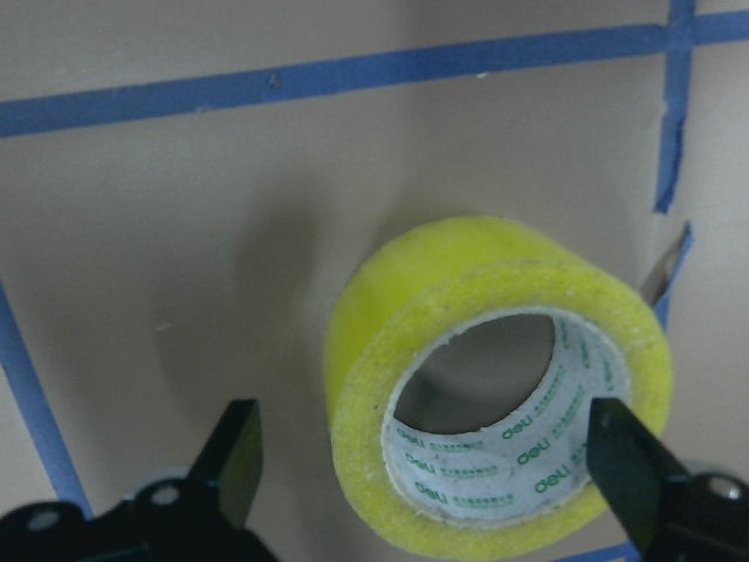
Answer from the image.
Question: How far forward, along the gripper's axis, is the roll from the tips of the jaws? Report lengths in cm. A rough figure will do. Leave out the unit.
Answer: 3

Question: Would the jaws have to travel up or down in the wrist-cam image to be aimed directly at the roll?
Answer: down

Question: how far left-right is the roll relative to the hand
Report lengths in cm. A rough figure will do. Leave out the unit. Use signs: + is right.
Answer: +3

